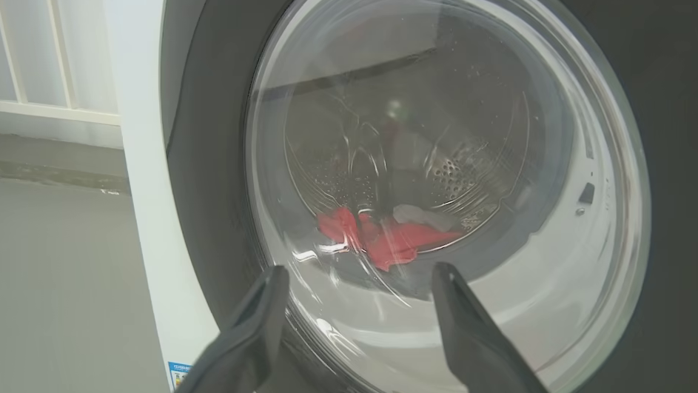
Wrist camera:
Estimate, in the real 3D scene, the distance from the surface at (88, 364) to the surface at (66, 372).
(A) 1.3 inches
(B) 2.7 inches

A

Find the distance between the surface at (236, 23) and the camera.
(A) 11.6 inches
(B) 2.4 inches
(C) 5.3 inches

A

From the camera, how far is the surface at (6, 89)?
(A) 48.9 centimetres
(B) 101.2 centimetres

B

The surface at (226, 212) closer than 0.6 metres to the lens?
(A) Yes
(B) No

A

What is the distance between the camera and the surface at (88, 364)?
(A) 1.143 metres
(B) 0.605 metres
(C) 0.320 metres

B

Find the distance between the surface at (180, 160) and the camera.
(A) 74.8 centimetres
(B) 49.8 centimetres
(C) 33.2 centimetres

C

